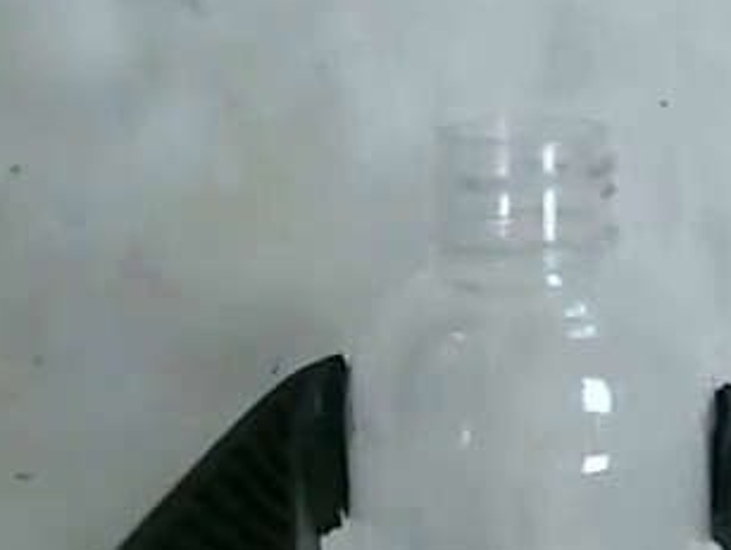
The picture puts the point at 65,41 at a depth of 6.8 in.
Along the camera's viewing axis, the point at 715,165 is 6.9 in out.
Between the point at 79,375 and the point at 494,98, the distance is 3.0 in.
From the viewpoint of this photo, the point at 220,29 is 6.9 in away.
